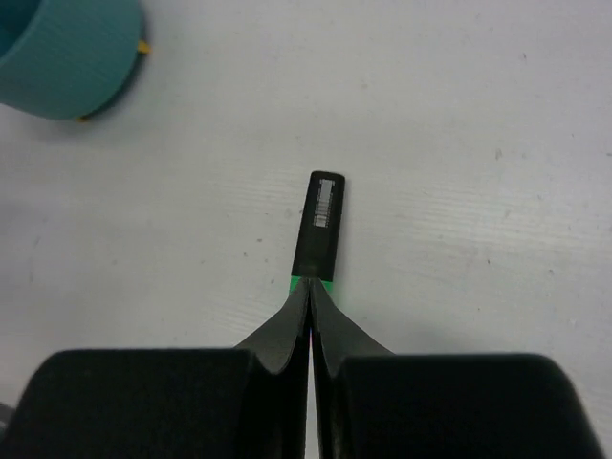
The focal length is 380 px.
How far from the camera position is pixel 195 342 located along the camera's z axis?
282 mm

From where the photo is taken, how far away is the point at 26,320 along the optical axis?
1.101ft

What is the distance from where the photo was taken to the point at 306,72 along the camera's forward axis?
0.278m

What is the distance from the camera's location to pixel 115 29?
0.928 feet

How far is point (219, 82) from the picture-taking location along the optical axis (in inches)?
11.84

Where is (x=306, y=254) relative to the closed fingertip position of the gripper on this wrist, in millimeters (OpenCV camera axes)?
(-3, -5, 98)

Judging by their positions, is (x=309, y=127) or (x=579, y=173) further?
(x=309, y=127)

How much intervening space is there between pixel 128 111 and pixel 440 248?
282 mm

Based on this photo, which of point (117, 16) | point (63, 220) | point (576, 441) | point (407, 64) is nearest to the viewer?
point (576, 441)

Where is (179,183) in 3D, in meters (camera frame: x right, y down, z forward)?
(-0.108, -0.042, 0.302)

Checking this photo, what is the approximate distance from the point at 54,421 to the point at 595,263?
256mm

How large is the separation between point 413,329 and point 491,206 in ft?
0.298

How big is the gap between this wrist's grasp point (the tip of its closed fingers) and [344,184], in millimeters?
124

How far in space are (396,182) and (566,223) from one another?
0.103 m

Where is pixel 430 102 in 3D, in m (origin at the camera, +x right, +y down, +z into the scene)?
(0.078, -0.088, 0.249)

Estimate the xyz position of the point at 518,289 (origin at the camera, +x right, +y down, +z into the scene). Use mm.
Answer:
(122, 32, 222)

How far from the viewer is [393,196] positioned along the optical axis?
0.250 meters

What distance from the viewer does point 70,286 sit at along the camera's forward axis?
1.065 feet

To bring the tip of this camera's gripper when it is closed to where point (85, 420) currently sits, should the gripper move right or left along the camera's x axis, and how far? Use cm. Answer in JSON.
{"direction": "left", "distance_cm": 1.7}

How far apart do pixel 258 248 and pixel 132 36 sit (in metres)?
0.202

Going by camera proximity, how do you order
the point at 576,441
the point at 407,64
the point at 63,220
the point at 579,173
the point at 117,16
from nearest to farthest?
the point at 576,441
the point at 579,173
the point at 407,64
the point at 117,16
the point at 63,220

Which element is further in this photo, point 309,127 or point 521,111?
point 309,127

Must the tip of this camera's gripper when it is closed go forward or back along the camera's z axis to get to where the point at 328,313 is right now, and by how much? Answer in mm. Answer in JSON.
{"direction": "back", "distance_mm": 43}

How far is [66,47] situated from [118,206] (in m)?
0.122

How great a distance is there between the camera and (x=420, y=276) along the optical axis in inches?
9.41

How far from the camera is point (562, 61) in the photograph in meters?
0.228

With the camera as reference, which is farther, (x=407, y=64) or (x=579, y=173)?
(x=407, y=64)
